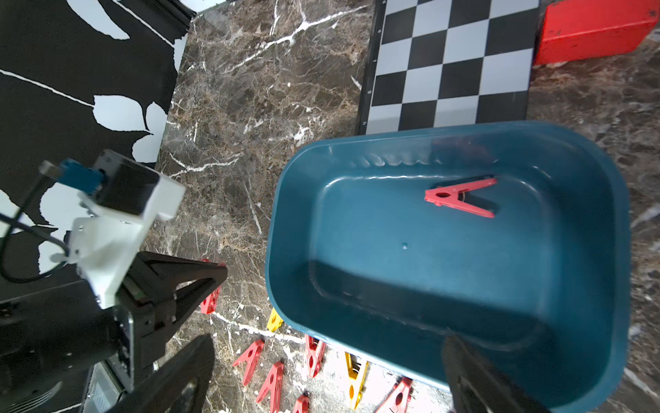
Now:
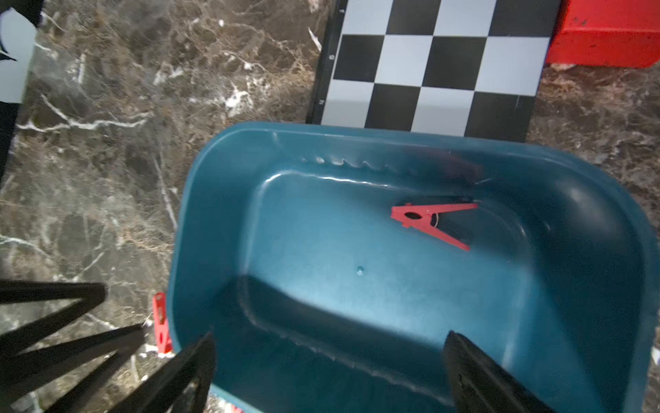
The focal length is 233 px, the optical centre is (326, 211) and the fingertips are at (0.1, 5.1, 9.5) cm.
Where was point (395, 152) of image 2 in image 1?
[423, 146]
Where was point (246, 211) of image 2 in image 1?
[313, 211]
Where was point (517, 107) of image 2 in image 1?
[514, 101]
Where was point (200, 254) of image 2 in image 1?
[284, 244]
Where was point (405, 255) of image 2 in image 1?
[440, 229]
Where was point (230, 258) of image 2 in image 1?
[302, 247]
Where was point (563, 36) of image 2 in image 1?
[546, 44]
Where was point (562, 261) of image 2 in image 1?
[574, 215]
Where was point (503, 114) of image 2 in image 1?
[503, 108]
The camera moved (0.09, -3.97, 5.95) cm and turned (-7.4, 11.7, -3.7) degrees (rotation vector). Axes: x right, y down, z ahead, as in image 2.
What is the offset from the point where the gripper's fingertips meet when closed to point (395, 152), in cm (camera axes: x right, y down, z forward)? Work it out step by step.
Same point in image 1: (423, 146)
Lens distortion: small
Without the rotation = (423, 146) rotated by (7.4, -11.7, 3.7) degrees = (378, 122)
Shift in y = 122 - 152 = -30 px
Pixels from centre = 122 - 211 = -89 px
Depth = (focal length * move down - pixels from centre * move ahead) / shift = (233 * (-3.97) - (-89) * 5.95) / (-30) = (-925.01 - (-529.55)) / (-30) = -395.46 / (-30) = 13.2 cm
Right of the camera ≈ 4.0 cm
Down from the camera ≈ -3.2 cm
From the fingertips = (right, down, depth) - fingertips = (4.0, -3.2, 13.2) - (0.1, 5.1, 9.5) = (3.9, -8.3, 3.7) cm
Between the fingers? no
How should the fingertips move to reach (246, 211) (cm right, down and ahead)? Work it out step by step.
Same point in image 1: (313, 211)
Lens distortion: small
Without the rotation = (313, 211) rotated by (7.4, -11.7, 3.7) degrees = (265, 178)
Shift in y = 178 - 211 = -33 px
Pixels from centre = 178 - 211 = -33 px
Depth = (focal length * move down - pixels from centre * move ahead) / shift = (233 * (-3.97) - (-33) * 5.95) / (-33) = (-925.01 - (-196.35)) / (-33) = -728.66 / (-33) = 22.1 cm
Right of the camera = (x - centre x) * depth / focal length = (246 - 326) * 22.1 / 233 = -7.6 cm
Down from the camera = (y - centre y) * depth / focal length = (211 - 211) * 22.1 / 233 = 0.0 cm
From the fingertips = (right, down, depth) - fingertips = (-7.6, 0.0, 22.1) - (0.1, 5.1, 9.5) = (-7.7, -5.1, 12.6) cm
Between the fingers? no
